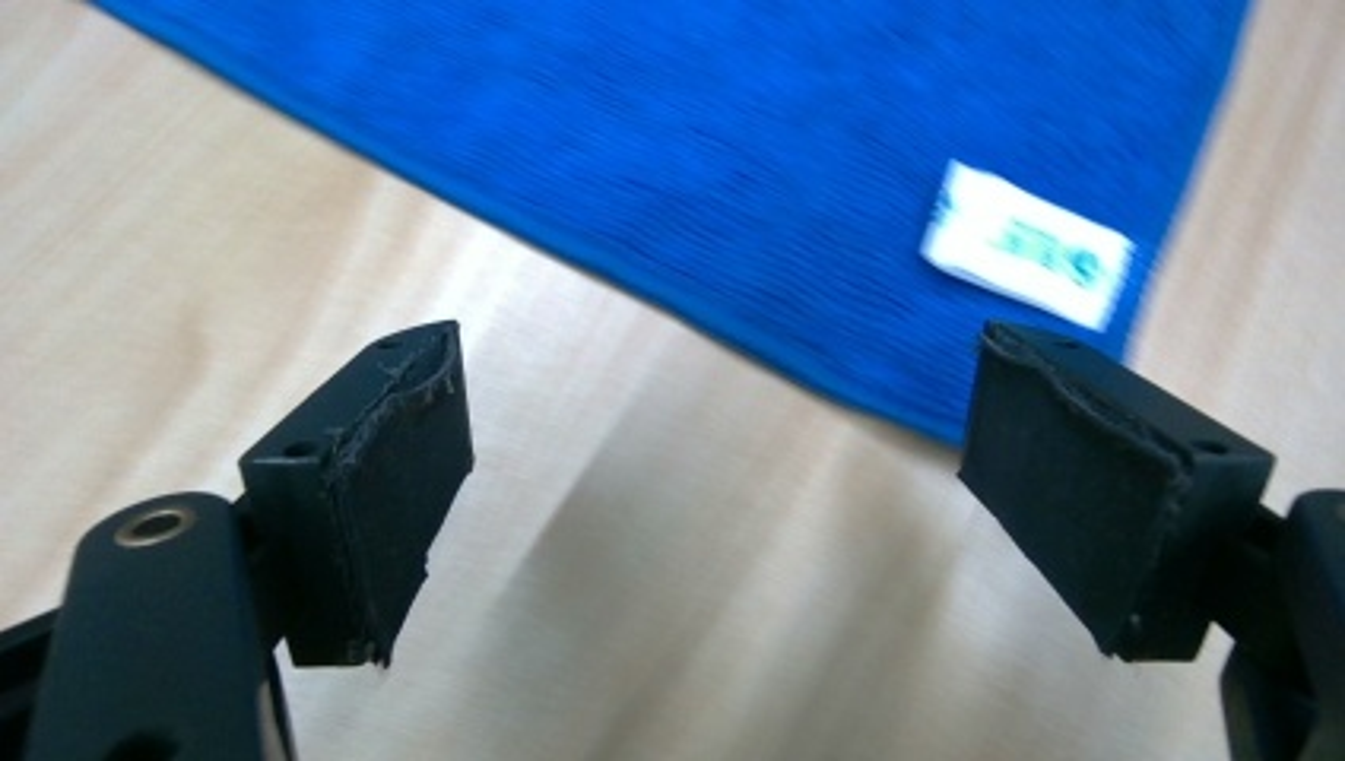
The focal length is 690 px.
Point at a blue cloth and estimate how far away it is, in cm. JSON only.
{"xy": [708, 144], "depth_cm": 14.6}
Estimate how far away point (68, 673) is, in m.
0.05
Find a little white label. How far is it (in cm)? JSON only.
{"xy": [1007, 242], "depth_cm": 13.3}
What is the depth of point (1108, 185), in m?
0.14
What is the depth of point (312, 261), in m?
0.14
